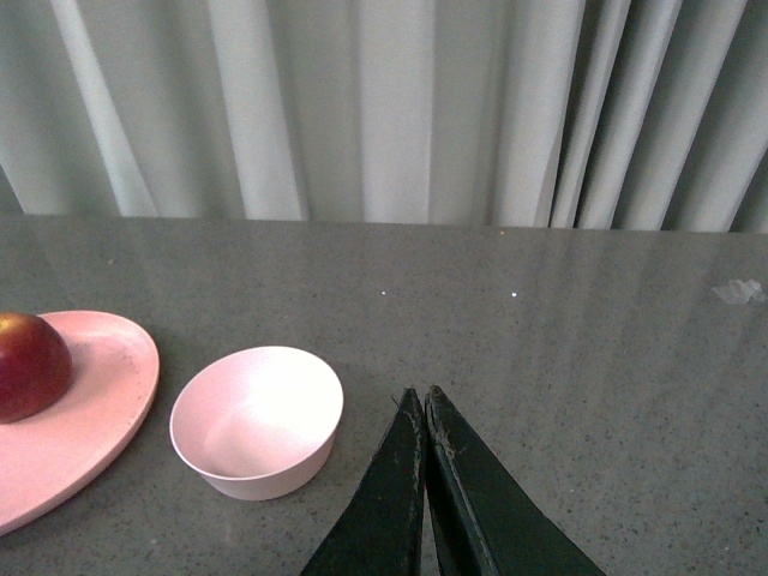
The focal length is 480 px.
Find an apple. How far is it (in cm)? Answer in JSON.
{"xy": [36, 359], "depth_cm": 37.4}
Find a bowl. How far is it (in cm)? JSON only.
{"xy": [255, 420], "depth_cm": 38.3}
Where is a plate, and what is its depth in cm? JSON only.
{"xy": [54, 450], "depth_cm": 35.9}
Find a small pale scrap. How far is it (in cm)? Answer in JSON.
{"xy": [737, 293], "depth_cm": 54.0}
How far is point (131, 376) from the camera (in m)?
0.422
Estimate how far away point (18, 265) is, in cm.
59.3
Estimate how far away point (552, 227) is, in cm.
67.6
